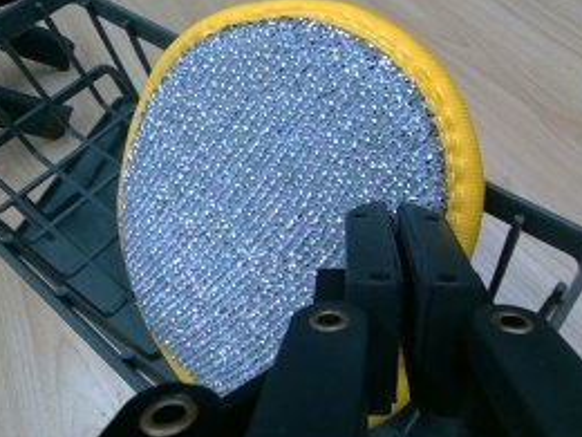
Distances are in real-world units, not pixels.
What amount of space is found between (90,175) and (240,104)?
0.150 meters

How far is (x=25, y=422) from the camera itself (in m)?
0.217

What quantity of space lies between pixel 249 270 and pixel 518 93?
0.744 feet

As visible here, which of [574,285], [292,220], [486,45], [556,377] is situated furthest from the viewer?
[486,45]

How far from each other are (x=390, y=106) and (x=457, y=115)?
1.5 centimetres

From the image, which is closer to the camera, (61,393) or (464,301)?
(464,301)

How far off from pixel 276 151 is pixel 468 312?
69 millimetres

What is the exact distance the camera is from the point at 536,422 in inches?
1.96

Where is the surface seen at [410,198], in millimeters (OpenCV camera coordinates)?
(26, -4, 103)

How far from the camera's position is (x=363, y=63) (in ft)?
0.365

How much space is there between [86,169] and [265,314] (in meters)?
0.171

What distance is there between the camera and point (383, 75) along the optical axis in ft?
0.359

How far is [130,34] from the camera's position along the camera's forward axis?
201 millimetres

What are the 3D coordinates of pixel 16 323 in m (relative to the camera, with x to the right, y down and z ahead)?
(-0.128, 0.050, 0.246)

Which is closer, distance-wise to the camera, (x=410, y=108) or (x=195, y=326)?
(x=410, y=108)

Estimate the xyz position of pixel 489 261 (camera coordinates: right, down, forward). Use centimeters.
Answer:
(9.3, 2.0, 21.9)

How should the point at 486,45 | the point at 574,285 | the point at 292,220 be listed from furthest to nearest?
the point at 486,45 > the point at 292,220 > the point at 574,285

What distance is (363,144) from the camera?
11.3 centimetres

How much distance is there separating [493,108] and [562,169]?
2.22 inches

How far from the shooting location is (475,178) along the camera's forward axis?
10.6cm

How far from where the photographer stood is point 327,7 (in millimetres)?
118

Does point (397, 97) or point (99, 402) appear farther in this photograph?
point (99, 402)

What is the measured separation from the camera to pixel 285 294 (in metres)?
0.113
